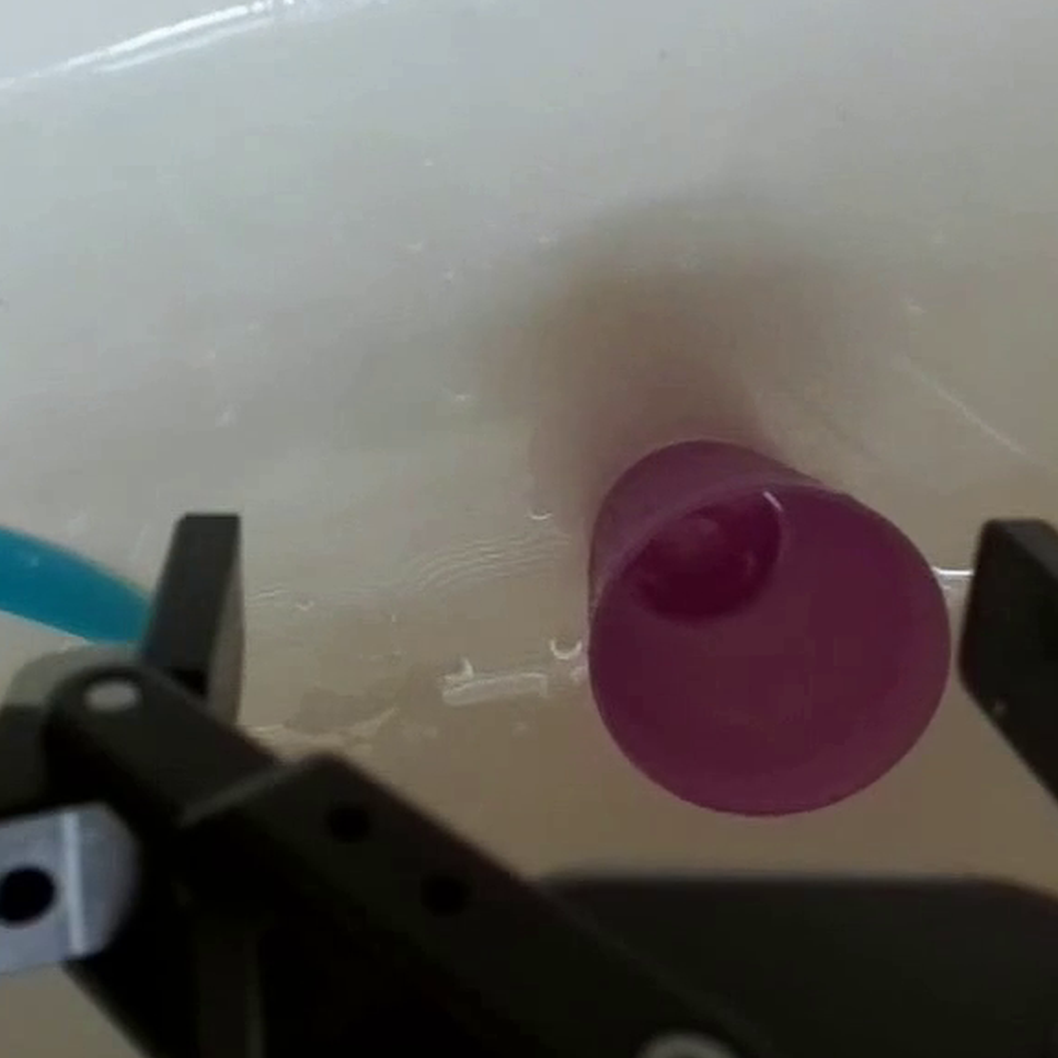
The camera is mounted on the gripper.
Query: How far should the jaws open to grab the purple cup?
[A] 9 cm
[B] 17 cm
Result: [A] 9 cm
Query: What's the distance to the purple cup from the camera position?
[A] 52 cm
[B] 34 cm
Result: [B] 34 cm
